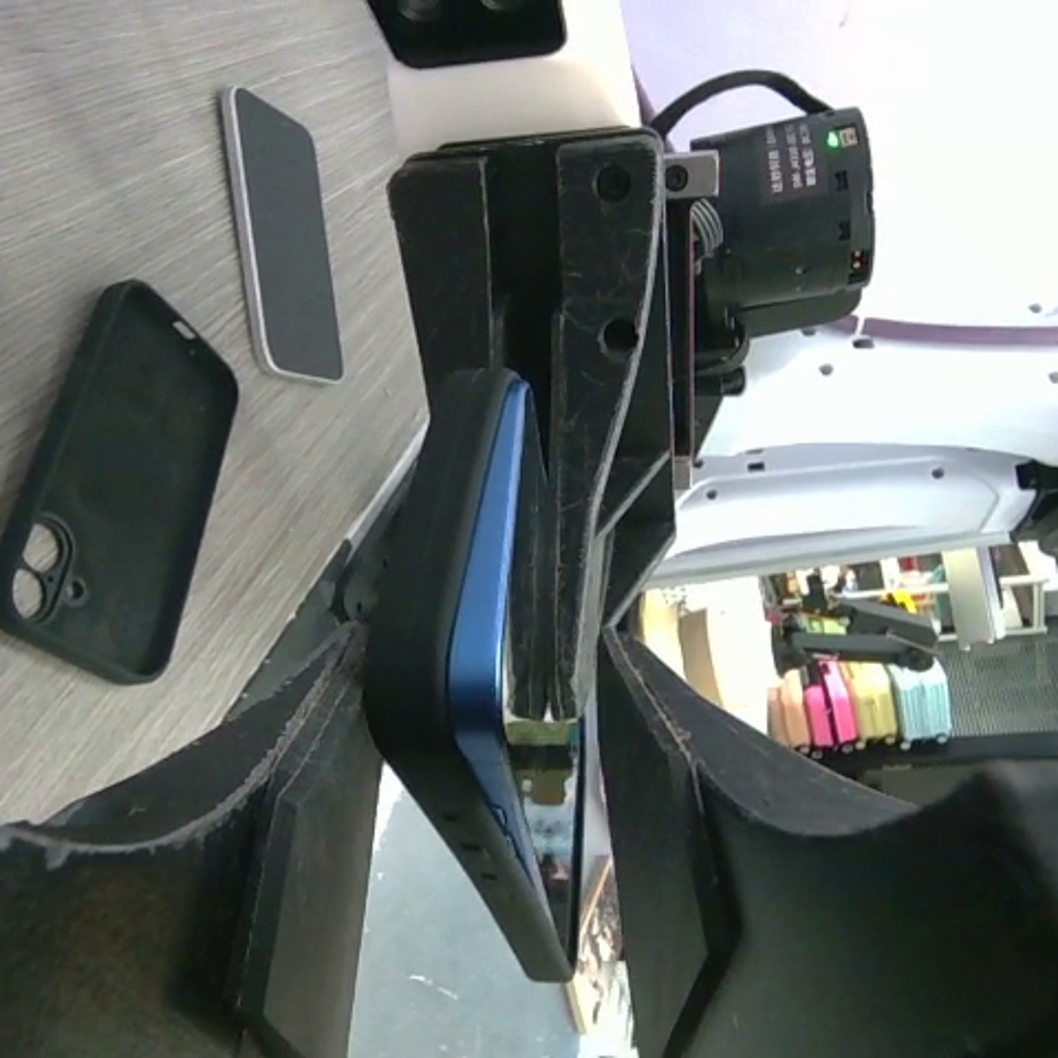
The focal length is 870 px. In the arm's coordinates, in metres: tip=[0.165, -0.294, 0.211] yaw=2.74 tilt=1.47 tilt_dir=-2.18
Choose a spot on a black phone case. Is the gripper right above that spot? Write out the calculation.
Black phone case: at (122, 479)
Spot straight below the gripper: left of the picture
Error right in the picture: about 0.072 m
Error up in the picture: about 0.115 m
Picture right, in the arm's axes = (cos(yaw), sin(yaw)) = (cos(2.74), sin(2.74)) = (-0.920, 0.391)
Picture up, in the arm's axes = (-sin(yaw), cos(yaw)) = (-0.391, -0.920)
Move = error right * picture right + error up * picture up = 0.072 * (-0.920, 0.391) + 0.115 * (-0.391, -0.920) = (-0.111, -0.078) m
Goal = tip + move = (0.165, -0.294) + (-0.111, -0.078) = (0.054, -0.372) m
Distance to move = sqrt((-0.111)^2 + (-0.078)^2) = 0.136 m
Lined up (within 0.02 m)? 0.136 >= 0.02, so no
